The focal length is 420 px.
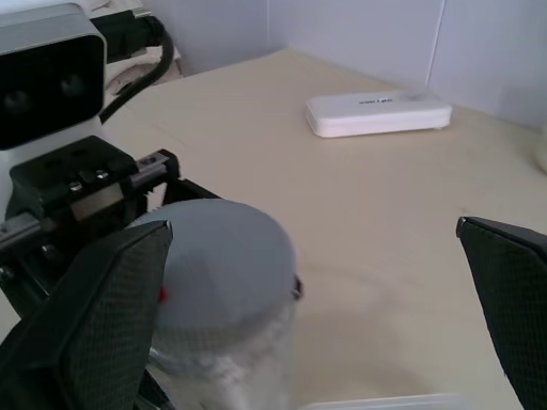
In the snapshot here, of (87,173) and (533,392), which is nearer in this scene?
(533,392)

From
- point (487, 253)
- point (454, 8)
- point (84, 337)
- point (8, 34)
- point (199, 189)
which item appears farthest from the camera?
point (454, 8)

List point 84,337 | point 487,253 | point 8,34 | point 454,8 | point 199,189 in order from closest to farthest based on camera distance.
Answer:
point 84,337, point 487,253, point 8,34, point 199,189, point 454,8

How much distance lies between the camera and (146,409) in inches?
4.68

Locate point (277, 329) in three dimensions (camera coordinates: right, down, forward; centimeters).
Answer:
(0.1, 3.3, 11.2)

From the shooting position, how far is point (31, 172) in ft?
0.496

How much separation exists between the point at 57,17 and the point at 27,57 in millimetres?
18

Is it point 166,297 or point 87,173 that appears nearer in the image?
point 166,297

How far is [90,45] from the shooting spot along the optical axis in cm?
14.0

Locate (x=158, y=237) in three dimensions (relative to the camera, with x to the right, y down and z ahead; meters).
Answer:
(-0.025, 0.007, 0.093)

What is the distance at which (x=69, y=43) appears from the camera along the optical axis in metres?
0.133

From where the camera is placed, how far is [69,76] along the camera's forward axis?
14.2 centimetres

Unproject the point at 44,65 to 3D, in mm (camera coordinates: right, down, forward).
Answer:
(-72, -44, 133)

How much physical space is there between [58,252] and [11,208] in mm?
29

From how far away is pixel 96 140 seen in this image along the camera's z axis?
0.171m

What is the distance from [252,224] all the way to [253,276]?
21mm

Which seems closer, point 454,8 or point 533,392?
point 533,392

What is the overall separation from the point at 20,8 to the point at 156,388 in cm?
12.2

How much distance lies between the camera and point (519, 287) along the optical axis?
0.250ft

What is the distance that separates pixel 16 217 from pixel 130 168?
43 millimetres

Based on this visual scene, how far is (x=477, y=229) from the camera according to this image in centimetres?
9.4

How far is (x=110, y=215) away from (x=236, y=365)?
0.086 meters

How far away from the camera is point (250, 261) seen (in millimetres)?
119
